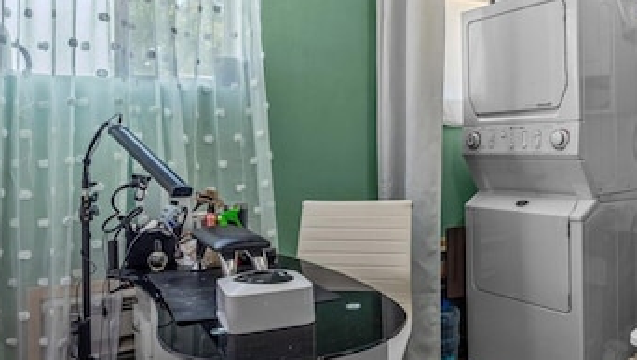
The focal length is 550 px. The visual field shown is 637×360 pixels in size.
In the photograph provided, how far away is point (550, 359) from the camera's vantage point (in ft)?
8.41

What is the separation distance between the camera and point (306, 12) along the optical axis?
279 centimetres

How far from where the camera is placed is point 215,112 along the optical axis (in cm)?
246

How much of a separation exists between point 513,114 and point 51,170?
2.10 metres

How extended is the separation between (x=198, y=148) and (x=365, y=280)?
36.8 inches

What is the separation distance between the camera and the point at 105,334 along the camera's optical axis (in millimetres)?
2241

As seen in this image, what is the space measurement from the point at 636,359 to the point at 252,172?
2000 millimetres

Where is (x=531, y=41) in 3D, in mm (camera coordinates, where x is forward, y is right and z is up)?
(2591, 1049, 676)

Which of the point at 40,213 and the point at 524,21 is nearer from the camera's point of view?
the point at 40,213

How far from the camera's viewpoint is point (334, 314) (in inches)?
56.8

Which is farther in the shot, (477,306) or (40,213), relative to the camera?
(477,306)

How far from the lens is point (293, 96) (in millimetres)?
2780

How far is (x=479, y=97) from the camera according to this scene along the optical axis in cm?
291

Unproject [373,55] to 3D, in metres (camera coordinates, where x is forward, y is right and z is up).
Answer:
(3.01, 0.31, 0.70)

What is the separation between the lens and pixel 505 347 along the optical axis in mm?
2795

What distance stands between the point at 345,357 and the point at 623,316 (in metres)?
1.94

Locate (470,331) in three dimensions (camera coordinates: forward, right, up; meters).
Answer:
(3.02, 0.84, -0.82)

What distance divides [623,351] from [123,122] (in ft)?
8.20

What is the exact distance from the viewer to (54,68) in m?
2.13

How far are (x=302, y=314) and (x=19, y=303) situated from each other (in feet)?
4.22
